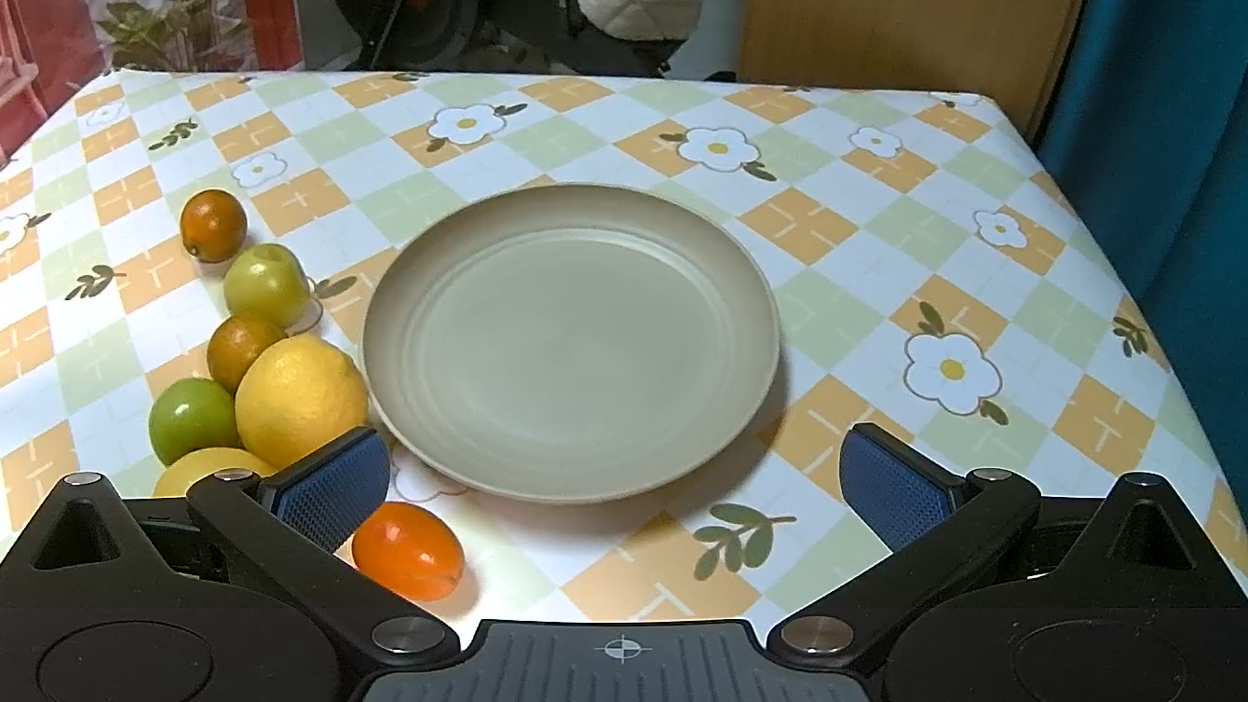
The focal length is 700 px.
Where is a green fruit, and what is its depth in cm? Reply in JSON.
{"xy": [193, 417], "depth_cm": 25.0}
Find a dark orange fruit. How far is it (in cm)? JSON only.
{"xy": [214, 224], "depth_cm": 35.3}
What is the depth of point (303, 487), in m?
0.099
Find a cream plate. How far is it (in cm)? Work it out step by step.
Position in the image: (561, 341)
Opposite edges: (362, 344), (779, 344)
Apparent span = 779 - 362 = 417 px
Real span ~ 19.2 cm
Depth = focal length * real span / apparent span = 700 * 19.2 / 417 = 32.2 cm
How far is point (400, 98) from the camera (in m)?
0.515
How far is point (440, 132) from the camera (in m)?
0.478
